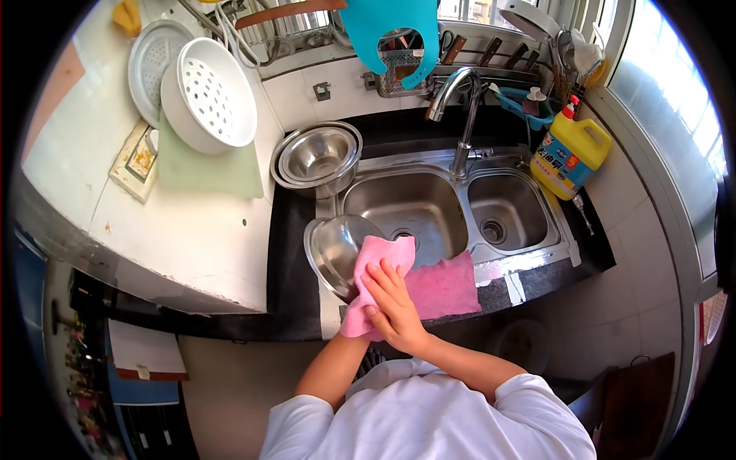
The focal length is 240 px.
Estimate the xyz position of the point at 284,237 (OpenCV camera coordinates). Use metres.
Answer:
(-0.257, 0.011, 0.639)

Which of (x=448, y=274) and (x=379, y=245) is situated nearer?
(x=379, y=245)

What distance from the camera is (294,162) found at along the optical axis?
66.0 cm

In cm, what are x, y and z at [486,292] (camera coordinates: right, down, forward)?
(28.1, 14.7, 53.4)

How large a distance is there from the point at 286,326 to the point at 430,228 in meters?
0.583

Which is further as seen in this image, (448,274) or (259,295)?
(448,274)

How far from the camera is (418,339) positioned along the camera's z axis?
325 millimetres

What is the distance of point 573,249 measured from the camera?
0.542m

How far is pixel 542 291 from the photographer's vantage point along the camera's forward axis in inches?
20.24

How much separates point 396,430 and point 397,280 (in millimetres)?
212

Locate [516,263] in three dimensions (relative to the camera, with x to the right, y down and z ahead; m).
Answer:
(0.384, 0.080, 0.555)

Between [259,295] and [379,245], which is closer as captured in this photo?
[379,245]

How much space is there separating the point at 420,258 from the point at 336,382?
52.2cm

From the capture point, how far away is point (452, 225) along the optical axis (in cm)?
74.9

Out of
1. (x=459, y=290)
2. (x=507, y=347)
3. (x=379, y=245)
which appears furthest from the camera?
(x=507, y=347)

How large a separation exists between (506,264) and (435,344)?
13.94 inches

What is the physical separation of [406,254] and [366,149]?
50.6cm

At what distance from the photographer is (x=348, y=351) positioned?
1.180 feet

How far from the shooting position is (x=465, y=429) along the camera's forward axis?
17.4 centimetres

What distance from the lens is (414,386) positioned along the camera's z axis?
0.321 metres

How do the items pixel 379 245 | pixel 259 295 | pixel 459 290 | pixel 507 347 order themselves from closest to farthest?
1. pixel 379 245
2. pixel 259 295
3. pixel 459 290
4. pixel 507 347

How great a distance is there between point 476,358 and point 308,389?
0.278 meters

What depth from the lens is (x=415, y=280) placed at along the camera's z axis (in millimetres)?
560
